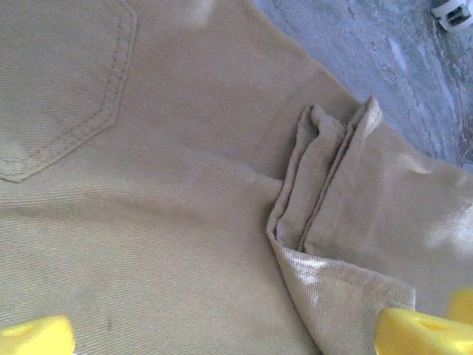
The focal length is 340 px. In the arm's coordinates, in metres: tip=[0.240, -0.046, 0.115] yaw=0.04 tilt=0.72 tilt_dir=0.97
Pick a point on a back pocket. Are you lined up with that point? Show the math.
Back pocket: at (34, 71)
Where the gripper would land, going straight down: (144, 291)
Error right in the picture: about -0.055 m
Error up in the picture: about 0.105 m
Picture right, in the arm's axes = (cos(yaw), sin(yaw)) = (cos(0.04), sin(0.04)) = (0.999, 0.040)
Picture up, in the arm's axes = (-sin(yaw), cos(yaw)) = (-0.040, 0.999)
Move = error right * picture right + error up * picture up = -0.055 * (0.999, 0.040) + 0.105 * (-0.040, 0.999) = (-0.059, 0.103) m
New position = tip + move = (0.240, -0.046) + (-0.059, 0.103) = (0.181, 0.057) m
Length of the move = sqrt((-0.059)^2 + 0.103^2) = 0.119 m
Lined up (within 0.02 m)? 0.119 >= 0.02, so no
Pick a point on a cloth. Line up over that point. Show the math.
Cloth: at (162, 178)
Where the gripper would land, going straight down: (144, 291)
Error right in the picture: about 0.009 m
Error up in the picture: about 0.059 m
Picture right, in the arm's axes = (cos(yaw), sin(yaw)) = (cos(0.04), sin(0.04)) = (0.999, 0.040)
Picture up, in the arm's axes = (-sin(yaw), cos(yaw)) = (-0.040, 0.999)
Move = error right * picture right + error up * picture up = 0.009 * (0.999, 0.040) + 0.059 * (-0.040, 0.999) = (0.007, 0.059) m
New position = tip + move = (0.240, -0.046) + (0.007, 0.059) = (0.247, 0.013) m
Length of the move = sqrt(0.007^2 + 0.059^2) = 0.059 m
Already lined up (within 0.02 m)? 0.059 >= 0.02, so no
